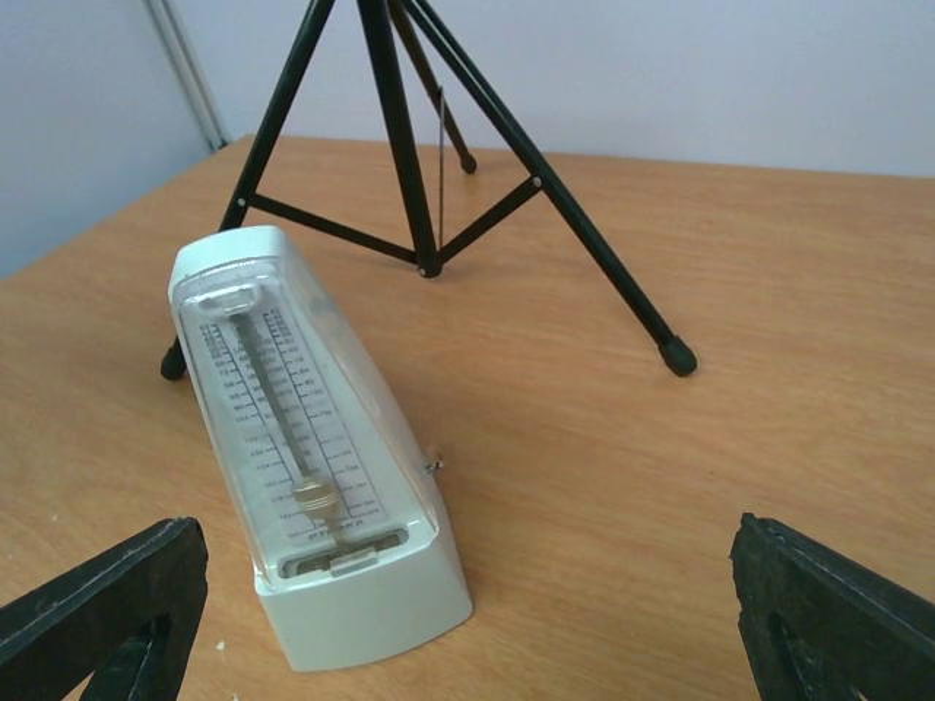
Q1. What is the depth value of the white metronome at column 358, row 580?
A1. 24.5 cm, roughly.

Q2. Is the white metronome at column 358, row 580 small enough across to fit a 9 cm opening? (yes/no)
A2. Yes

